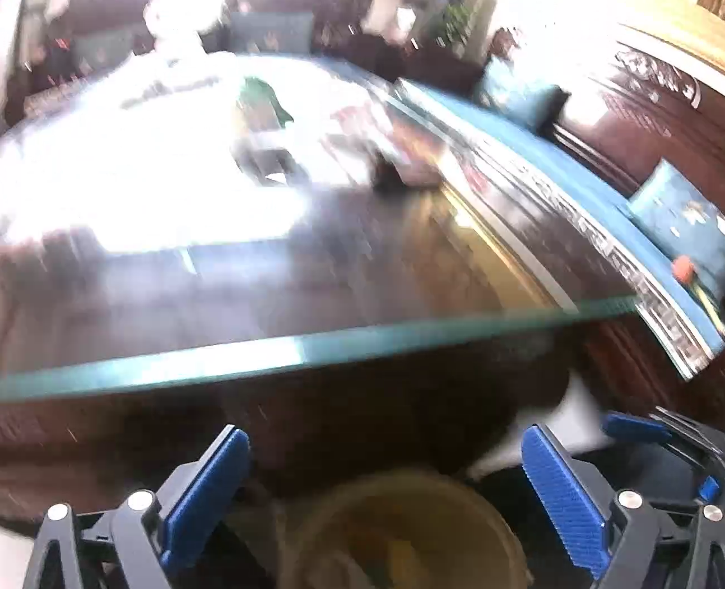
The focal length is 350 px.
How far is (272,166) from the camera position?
308mm

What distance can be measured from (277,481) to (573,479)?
305 mm

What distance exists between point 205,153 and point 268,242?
17.6 cm

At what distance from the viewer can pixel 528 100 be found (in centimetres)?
129.8

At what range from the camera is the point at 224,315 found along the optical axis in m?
0.173

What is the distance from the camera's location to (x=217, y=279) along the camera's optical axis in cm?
19.0

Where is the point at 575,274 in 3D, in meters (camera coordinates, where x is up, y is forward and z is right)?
(0.025, 0.296, 0.210)

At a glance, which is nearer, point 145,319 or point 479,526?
point 145,319

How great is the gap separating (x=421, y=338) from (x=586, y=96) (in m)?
1.631

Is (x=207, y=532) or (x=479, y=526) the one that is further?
(x=479, y=526)

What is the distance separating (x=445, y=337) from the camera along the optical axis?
19.7 cm

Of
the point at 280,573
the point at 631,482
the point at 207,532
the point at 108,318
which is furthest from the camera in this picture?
the point at 280,573

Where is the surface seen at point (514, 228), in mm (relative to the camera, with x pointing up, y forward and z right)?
(71, 328, 155)

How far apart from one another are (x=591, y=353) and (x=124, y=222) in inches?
36.73

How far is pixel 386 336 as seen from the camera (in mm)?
186

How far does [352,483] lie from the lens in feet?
1.133

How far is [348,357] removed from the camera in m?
0.172

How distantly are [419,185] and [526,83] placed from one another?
4.916 feet

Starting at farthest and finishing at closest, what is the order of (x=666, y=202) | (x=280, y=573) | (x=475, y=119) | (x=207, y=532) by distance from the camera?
(x=475, y=119) → (x=666, y=202) → (x=280, y=573) → (x=207, y=532)

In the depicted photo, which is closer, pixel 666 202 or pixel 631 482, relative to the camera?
pixel 631 482

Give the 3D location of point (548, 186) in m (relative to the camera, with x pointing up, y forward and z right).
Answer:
(0.313, 0.827, 0.508)

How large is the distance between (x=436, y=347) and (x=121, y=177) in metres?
0.318

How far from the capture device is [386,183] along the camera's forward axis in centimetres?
32.3
